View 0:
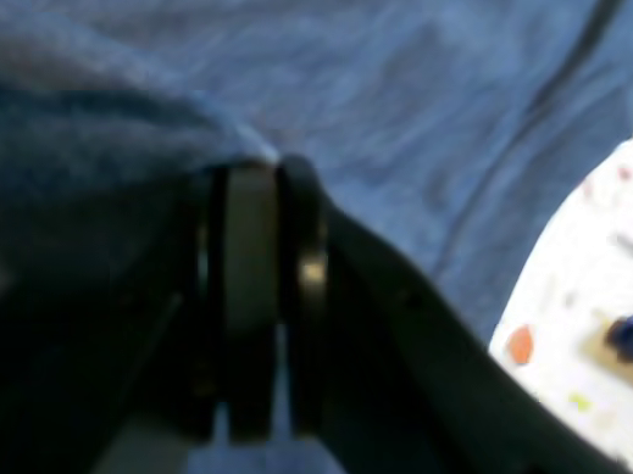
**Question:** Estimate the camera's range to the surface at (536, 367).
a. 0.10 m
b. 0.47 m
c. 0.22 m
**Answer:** c

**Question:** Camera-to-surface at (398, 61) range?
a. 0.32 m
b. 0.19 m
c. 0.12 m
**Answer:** b

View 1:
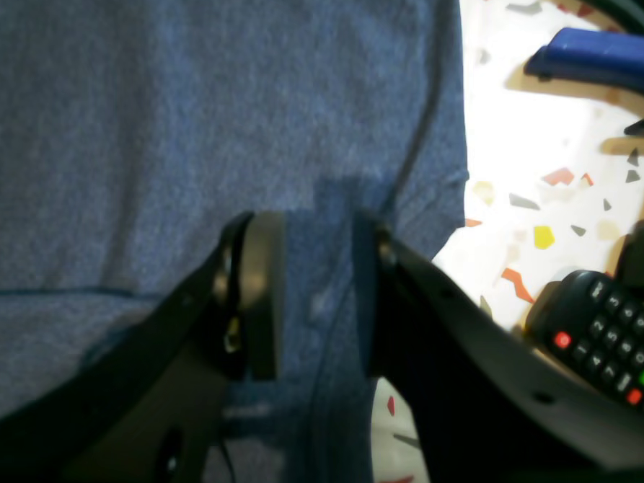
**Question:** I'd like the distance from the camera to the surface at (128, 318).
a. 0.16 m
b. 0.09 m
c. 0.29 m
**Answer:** a

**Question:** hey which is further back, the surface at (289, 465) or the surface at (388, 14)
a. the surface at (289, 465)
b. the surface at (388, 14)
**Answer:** b

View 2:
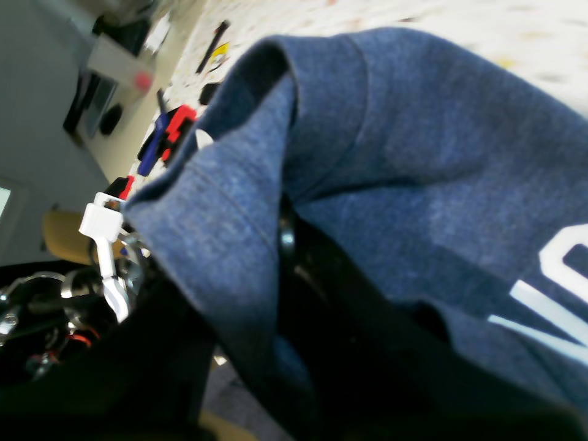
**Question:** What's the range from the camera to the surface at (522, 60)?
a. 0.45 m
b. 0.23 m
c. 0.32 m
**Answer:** b

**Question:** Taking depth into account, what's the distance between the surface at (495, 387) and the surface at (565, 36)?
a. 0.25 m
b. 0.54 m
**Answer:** a

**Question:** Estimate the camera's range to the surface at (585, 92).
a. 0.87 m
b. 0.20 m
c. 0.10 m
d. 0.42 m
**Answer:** b

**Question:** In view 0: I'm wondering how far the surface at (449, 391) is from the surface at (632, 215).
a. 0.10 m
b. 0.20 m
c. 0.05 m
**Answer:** b

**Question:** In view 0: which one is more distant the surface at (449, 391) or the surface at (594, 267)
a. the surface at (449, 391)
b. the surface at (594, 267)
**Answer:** b

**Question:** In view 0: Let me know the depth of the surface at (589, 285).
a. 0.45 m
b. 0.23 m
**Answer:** b

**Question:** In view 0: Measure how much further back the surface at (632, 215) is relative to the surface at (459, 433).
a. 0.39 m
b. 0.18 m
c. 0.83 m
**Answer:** b

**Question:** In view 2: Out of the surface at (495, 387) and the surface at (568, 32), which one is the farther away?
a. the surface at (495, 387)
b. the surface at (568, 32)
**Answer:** b

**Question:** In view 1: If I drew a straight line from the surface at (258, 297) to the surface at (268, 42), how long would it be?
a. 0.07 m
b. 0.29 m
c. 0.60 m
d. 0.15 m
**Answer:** d

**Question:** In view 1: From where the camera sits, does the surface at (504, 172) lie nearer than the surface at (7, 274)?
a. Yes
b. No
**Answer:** b

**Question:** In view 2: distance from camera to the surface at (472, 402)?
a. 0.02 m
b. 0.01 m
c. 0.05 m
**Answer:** c

